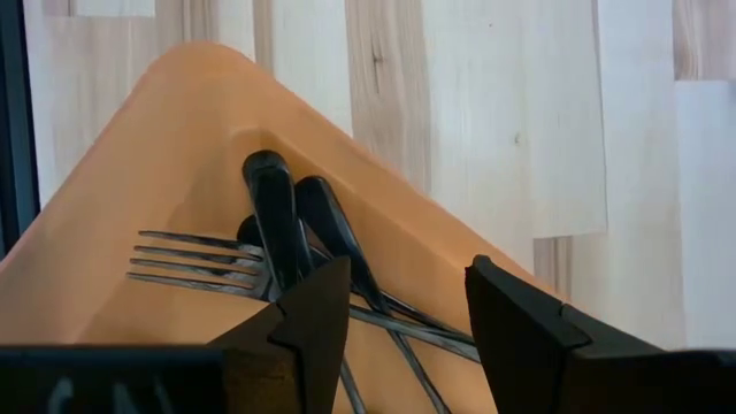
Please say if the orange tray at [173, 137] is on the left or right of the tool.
left
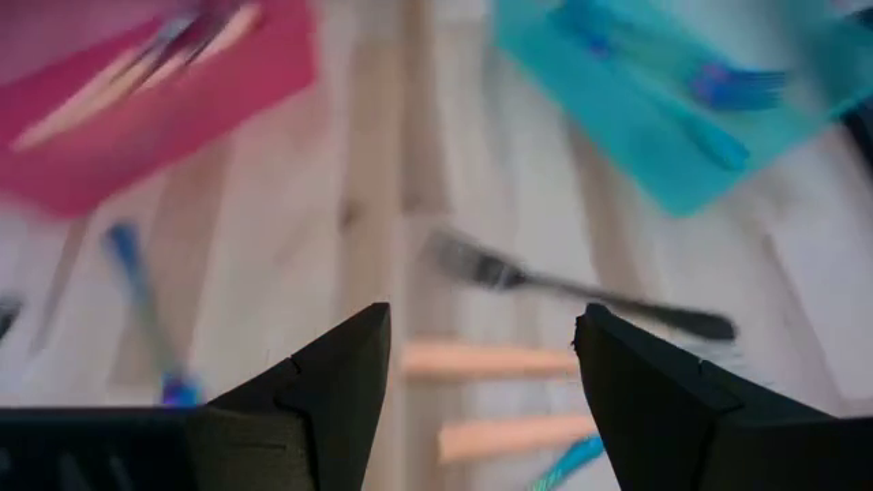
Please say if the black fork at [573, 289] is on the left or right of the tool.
right
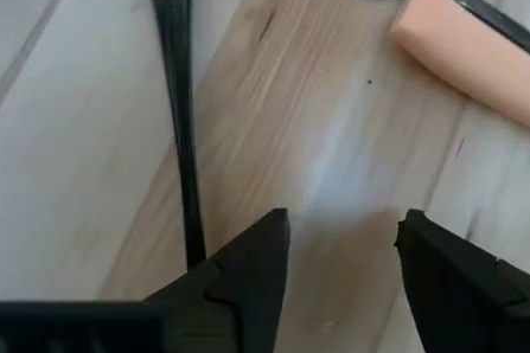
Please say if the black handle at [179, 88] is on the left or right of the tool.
left
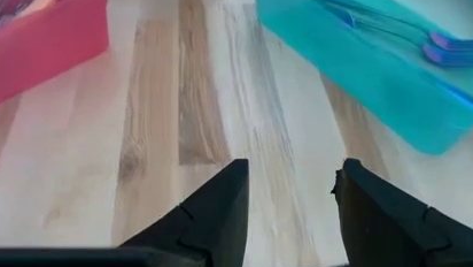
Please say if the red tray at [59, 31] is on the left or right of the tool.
left
